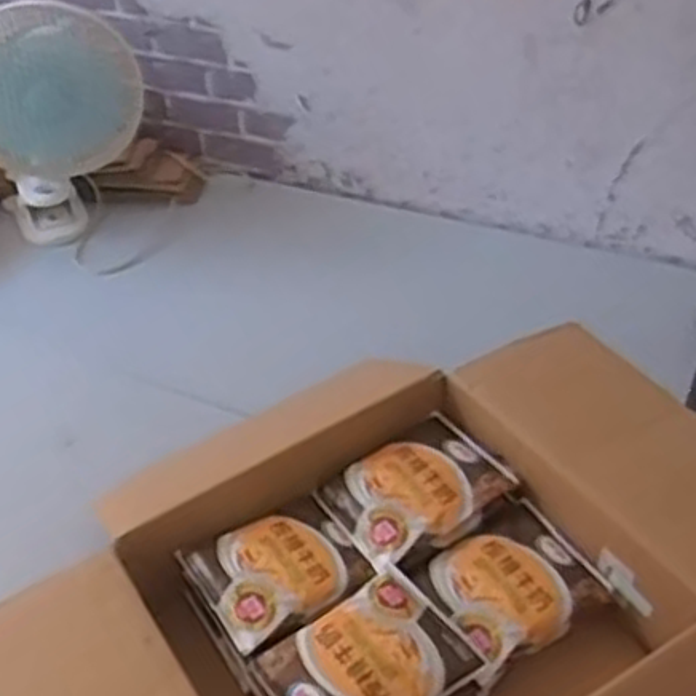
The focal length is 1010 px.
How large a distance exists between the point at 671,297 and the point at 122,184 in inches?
26.25

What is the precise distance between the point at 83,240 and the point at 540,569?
27.69 inches

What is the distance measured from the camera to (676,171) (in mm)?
1081

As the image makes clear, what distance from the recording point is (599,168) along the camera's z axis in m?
1.117

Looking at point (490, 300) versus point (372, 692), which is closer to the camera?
point (372, 692)

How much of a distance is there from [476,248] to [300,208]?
21.4 cm

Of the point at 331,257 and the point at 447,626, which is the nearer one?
the point at 447,626

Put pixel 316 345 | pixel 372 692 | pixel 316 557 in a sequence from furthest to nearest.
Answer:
pixel 316 345 > pixel 316 557 > pixel 372 692

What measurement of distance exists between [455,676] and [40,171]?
765mm

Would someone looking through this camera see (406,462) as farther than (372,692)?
Yes

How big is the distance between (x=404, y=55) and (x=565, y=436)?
1.737ft

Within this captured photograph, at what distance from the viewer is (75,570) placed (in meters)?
0.718

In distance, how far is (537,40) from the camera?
105.1cm

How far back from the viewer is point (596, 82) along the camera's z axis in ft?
3.481

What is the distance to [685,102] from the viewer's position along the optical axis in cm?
104.1

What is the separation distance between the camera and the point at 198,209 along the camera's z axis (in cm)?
125.8

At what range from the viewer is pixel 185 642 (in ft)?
2.520

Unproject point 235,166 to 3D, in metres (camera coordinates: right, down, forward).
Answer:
(-0.150, -0.240, 1.322)

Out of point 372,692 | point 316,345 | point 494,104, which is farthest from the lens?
point 316,345

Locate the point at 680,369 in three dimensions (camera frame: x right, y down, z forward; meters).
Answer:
(0.365, 0.022, 1.176)

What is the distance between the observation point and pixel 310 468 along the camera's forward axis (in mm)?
807

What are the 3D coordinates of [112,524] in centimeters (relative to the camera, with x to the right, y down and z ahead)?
(-18.1, 13.5, 76.7)

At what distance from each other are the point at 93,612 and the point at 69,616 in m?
0.016
